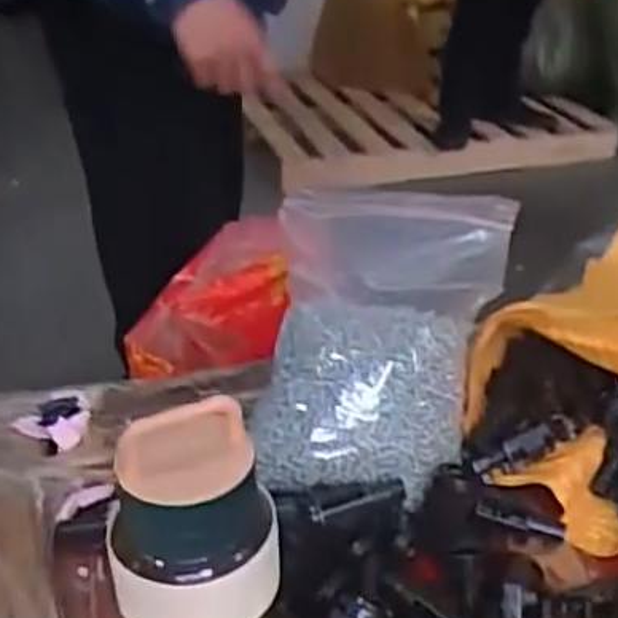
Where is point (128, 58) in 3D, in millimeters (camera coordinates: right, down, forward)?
(-213, -297, 1080)

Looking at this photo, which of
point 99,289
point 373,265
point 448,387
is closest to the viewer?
point 448,387

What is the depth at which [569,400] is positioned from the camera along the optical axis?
1.772 feet

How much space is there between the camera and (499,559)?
0.46 m

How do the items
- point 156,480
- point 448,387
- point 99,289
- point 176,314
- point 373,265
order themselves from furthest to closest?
point 99,289, point 176,314, point 373,265, point 448,387, point 156,480

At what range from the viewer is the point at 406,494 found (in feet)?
1.62

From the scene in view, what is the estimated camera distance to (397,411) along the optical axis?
19.20 inches

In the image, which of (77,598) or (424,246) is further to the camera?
(424,246)

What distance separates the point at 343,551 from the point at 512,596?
0.09m

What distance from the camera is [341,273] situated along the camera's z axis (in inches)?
21.83

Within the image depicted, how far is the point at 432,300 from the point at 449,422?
9.5 cm

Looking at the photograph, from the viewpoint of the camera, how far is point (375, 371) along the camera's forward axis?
48.9cm

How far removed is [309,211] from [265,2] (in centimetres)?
94.0

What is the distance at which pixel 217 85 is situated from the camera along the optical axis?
1.08m

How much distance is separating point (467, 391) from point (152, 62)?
703 mm

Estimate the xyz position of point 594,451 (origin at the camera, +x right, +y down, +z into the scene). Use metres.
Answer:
(0.172, 0.086, 0.520)

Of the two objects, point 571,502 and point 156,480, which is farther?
point 571,502

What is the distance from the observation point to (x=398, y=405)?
0.49m

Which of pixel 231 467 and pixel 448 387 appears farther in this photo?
pixel 448 387

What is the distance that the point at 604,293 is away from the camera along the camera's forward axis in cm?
59.7

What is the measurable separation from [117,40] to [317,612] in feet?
2.70

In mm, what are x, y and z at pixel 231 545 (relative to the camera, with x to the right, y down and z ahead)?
(-35, 107, 400)

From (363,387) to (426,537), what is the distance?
9.0cm
